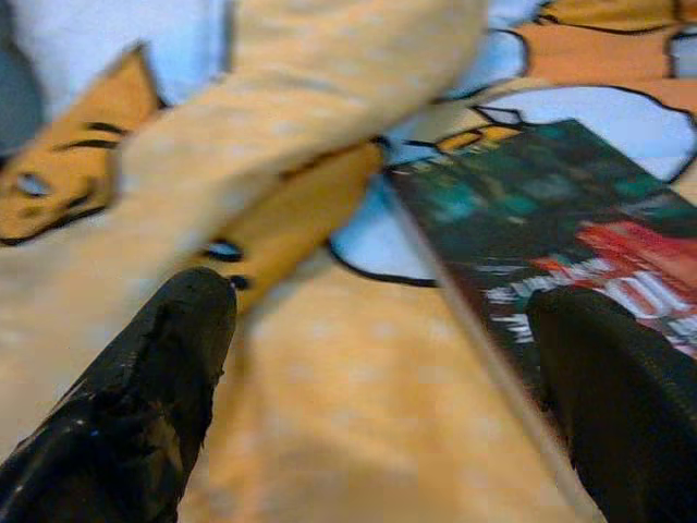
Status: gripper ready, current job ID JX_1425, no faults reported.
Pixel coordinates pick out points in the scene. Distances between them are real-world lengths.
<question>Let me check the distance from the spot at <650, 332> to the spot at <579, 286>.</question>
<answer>0.136 metres.</answer>
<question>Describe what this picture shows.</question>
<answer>A dark-covered book lies on yellowish fabric printed with cartoon figures, with two black gripper fingers in the foreground.</answer>
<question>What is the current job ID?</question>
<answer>The job ID is JX_1425.</answer>
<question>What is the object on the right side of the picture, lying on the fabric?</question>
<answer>It is a book with a dark cover that has some red on it.</answer>
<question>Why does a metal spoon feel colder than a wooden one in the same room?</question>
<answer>Metal conducts heat away from your hand faster than wood does.</answer>
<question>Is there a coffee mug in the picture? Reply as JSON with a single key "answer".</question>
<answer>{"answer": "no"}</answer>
